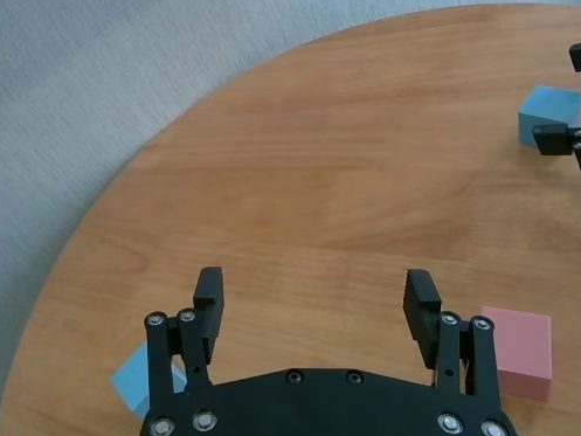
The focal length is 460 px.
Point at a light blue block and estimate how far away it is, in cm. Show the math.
Pixel: (550, 105)
Edge pixels: (519, 114), (580, 120)
Size in pixels = √((580 - 519)² + (120 - 114)²) = 61 px
True size ≈ 3.9 cm
Depth = focal length × true size / size in pixels = 460 × 3.9 / 61 = 29.4 cm
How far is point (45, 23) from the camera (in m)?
0.403
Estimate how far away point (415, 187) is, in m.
0.333
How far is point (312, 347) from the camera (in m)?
0.276
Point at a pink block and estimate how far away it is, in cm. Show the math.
Pixel: (520, 333)
Edge pixels: (516, 311), (516, 395)
Size in pixels = 395 - 311 = 84 px
True size ≈ 4.0 cm
Depth = focal length × true size / size in pixels = 460 × 4.0 / 84 = 21.9 cm
